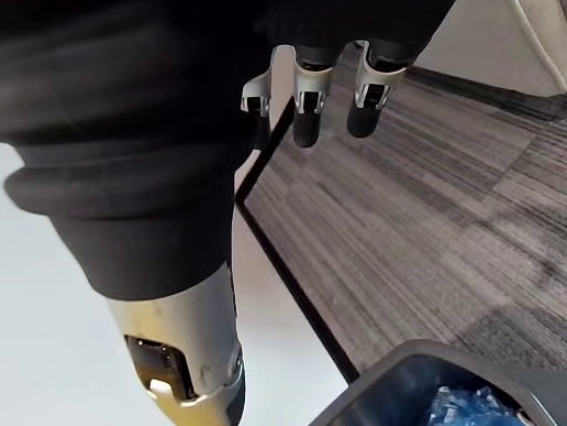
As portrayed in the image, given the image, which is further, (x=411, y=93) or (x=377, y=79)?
(x=411, y=93)

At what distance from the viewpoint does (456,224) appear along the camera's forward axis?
0.665m

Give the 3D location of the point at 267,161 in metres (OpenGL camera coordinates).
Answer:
(-0.058, 0.185, -1.183)

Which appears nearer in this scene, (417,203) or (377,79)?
(377,79)

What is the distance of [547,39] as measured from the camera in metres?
0.360

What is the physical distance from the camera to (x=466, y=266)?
0.633 m

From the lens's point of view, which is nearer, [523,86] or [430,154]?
[523,86]

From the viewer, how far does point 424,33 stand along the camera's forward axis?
0.293 feet

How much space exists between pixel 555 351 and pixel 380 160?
1.569 ft

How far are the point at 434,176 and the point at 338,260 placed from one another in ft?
0.953

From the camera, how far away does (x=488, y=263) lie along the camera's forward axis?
60.9cm

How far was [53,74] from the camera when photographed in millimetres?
40

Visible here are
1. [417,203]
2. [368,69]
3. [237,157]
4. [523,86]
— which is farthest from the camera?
[417,203]

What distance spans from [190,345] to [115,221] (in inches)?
1.08

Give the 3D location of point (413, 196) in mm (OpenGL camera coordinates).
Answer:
(279, 36, -740)

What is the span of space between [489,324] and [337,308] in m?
0.314

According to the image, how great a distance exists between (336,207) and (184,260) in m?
0.847

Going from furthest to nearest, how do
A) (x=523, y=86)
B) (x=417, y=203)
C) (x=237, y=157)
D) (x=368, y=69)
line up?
(x=417, y=203) → (x=523, y=86) → (x=368, y=69) → (x=237, y=157)

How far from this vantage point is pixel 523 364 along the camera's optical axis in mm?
541

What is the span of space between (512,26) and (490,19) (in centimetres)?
2.4

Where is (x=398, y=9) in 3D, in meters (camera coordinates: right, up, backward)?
(0.025, 0.044, -0.073)

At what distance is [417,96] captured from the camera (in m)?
0.792

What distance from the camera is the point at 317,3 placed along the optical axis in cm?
6.4
